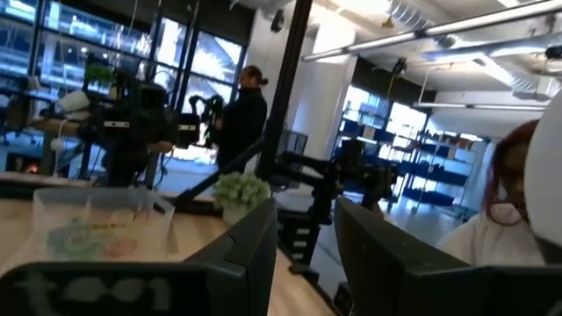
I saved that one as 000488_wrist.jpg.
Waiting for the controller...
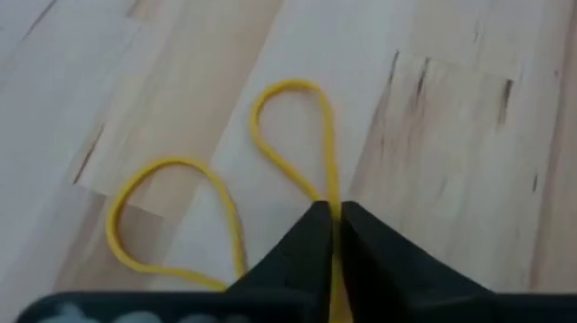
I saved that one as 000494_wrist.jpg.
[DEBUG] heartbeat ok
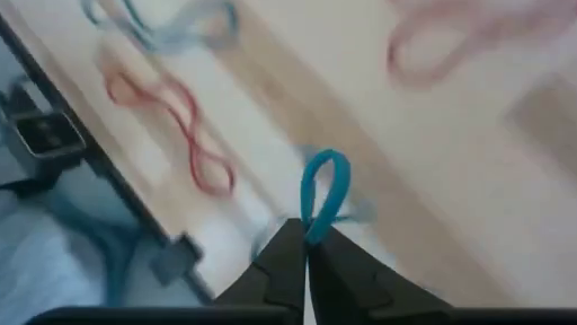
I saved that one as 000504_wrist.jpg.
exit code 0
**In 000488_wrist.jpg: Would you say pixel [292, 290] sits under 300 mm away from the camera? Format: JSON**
{"result": false}

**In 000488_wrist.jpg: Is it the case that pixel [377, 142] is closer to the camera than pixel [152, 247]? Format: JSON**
{"result": false}

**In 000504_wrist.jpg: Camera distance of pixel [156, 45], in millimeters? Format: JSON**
{"result_mm": 256}

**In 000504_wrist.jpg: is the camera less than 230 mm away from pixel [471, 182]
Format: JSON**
{"result": true}

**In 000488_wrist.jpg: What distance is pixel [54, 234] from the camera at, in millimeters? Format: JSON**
{"result_mm": 423}

